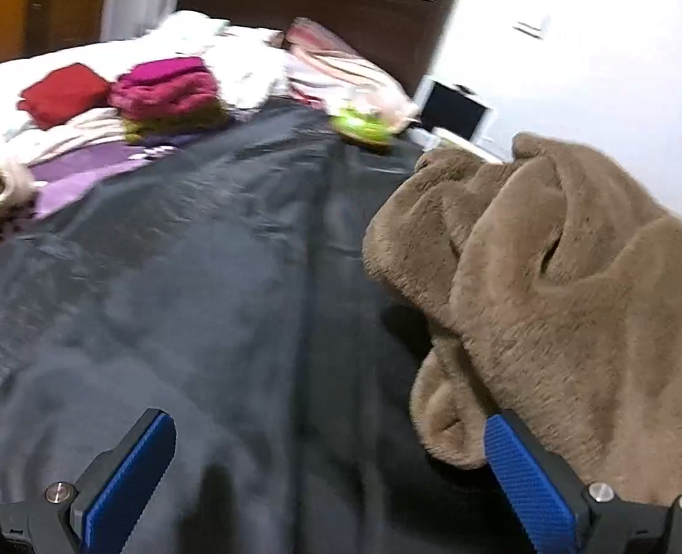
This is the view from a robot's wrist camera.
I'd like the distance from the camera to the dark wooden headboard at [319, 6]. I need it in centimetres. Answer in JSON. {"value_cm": 113.3}
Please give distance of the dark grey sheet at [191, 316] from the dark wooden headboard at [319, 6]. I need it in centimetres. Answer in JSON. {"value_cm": 141.4}
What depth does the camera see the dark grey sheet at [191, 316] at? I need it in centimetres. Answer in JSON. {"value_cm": 17.0}
